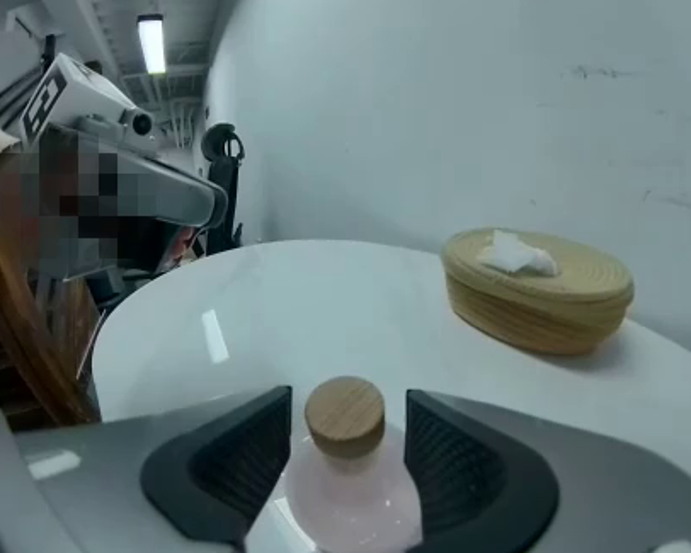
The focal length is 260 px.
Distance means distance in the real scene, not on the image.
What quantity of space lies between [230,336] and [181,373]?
78mm

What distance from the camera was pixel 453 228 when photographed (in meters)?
0.485

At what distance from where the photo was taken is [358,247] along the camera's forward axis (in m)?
0.599

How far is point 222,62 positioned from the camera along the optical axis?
1767mm

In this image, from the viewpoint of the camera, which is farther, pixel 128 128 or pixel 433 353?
pixel 433 353

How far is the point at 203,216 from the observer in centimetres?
14.3

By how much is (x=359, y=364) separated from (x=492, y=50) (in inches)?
19.92

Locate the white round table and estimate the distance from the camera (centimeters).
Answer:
[314, 290], 41.6 centimeters

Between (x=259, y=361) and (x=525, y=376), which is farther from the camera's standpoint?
(x=259, y=361)

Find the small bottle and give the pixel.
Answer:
[351, 497]

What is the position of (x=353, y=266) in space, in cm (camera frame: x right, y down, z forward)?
(1.5, -2.0, 49.4)

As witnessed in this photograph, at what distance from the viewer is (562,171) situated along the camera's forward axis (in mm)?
287

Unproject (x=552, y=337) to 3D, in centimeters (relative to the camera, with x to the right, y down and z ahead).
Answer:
(20.6, 6.3, 21.4)

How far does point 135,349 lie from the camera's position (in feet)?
0.945

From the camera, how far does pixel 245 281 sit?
466 millimetres

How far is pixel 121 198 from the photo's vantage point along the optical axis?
122 mm

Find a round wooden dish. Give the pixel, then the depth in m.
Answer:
[536,290], 0.201 m

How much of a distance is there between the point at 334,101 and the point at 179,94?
14.476 feet

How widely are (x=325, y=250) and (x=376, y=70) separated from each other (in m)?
0.451

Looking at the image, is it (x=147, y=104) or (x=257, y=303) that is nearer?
(x=257, y=303)
